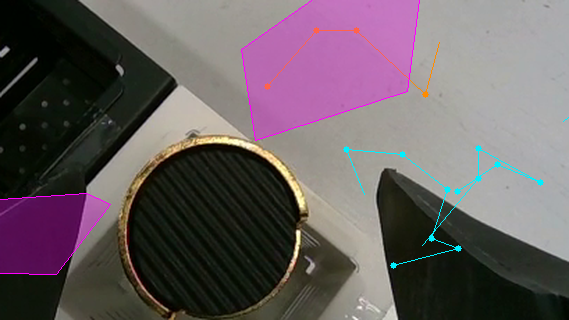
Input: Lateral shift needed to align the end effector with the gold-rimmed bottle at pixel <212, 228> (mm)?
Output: Looks like 3 millimeters to the left.
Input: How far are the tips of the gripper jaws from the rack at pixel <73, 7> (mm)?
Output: 105 millimeters in a straight line.
